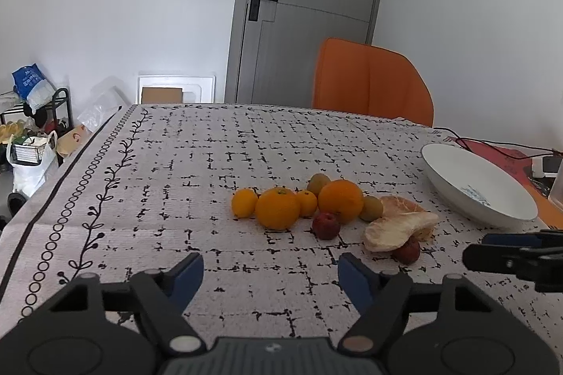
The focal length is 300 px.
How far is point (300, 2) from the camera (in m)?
1.466
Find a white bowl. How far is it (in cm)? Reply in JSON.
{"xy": [477, 187], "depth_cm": 38.4}
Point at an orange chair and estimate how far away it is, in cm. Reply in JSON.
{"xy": [370, 82], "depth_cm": 86.6}
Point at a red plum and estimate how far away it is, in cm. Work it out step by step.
Location: (326, 225)
Endpoints: (312, 223), (340, 229)
Apparent size = √((340 - 312)² + (229 - 223)²) = 29 px
True size ≈ 2.5 cm
Depth = focal length · true size / apparent size = 300 · 2.5 / 29 = 25.9 cm
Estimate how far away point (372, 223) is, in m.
0.250
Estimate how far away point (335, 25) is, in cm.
158.2
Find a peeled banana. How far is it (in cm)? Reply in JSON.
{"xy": [398, 231], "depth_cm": 23.2}
